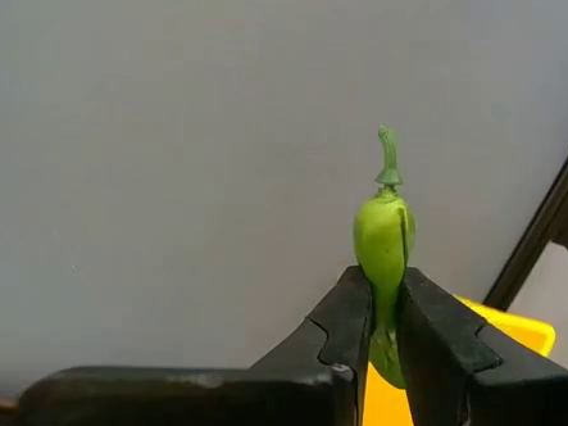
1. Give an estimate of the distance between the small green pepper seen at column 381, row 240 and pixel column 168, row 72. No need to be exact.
18 centimeters.
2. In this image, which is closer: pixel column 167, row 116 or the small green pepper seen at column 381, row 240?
The small green pepper seen at column 381, row 240.
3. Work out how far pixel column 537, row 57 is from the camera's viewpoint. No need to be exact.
23 centimeters.
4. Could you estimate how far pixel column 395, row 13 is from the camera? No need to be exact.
23 centimeters.
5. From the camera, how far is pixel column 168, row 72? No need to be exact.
23 centimeters.
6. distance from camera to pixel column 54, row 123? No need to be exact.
23 centimeters.
